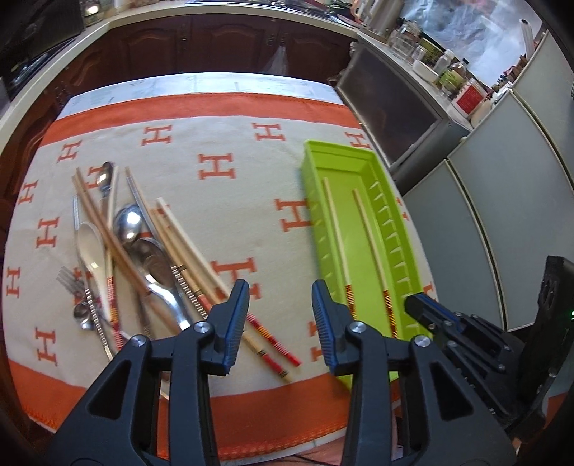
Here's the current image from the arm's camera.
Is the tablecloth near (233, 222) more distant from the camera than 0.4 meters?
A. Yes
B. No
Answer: B
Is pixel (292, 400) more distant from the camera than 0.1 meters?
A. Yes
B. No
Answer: A
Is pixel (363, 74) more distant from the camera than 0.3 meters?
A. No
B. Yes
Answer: B
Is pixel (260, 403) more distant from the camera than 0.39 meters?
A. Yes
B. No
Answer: B
